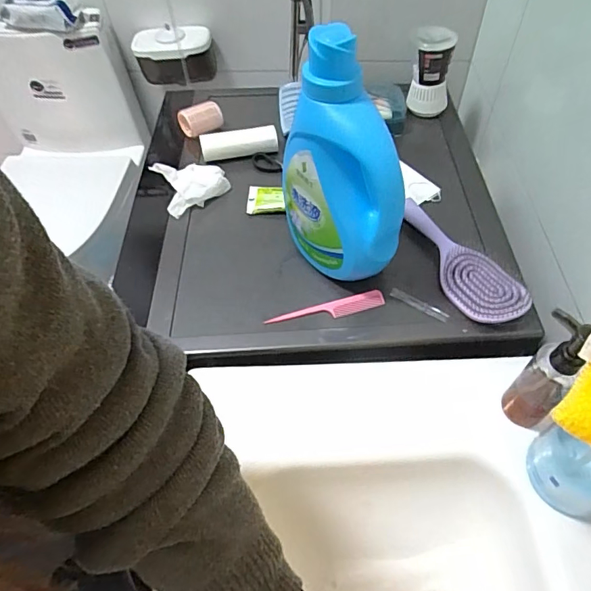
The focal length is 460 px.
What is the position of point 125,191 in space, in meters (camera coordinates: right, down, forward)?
(-0.529, -0.328, 1.508)

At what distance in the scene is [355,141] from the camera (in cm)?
45.2

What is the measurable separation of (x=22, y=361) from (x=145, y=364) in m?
0.073

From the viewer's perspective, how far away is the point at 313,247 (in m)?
0.586

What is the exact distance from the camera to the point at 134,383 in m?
0.260

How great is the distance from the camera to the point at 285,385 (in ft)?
1.778

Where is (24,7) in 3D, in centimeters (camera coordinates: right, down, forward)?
(-62.9, -67.5, 114.3)

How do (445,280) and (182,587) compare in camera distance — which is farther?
(445,280)

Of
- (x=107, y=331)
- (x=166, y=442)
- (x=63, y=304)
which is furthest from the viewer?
(x=166, y=442)

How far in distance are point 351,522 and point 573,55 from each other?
2.667ft

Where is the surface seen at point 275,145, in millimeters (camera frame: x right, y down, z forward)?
(-30, -245, 754)

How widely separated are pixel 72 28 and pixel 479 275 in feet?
3.769

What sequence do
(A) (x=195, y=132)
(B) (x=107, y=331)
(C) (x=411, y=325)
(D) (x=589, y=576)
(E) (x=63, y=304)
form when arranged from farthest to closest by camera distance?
(A) (x=195, y=132) → (C) (x=411, y=325) → (D) (x=589, y=576) → (B) (x=107, y=331) → (E) (x=63, y=304)

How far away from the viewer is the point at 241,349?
0.558 metres

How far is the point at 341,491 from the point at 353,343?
0.166 metres

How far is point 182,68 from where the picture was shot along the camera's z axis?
1.270 m

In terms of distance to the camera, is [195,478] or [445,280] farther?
[445,280]

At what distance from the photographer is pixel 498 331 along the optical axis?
0.549 m

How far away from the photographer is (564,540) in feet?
1.451

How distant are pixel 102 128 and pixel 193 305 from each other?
1.033m

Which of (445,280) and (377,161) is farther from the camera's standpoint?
(445,280)

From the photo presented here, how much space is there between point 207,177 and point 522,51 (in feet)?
1.841

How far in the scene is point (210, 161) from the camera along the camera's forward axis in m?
0.732
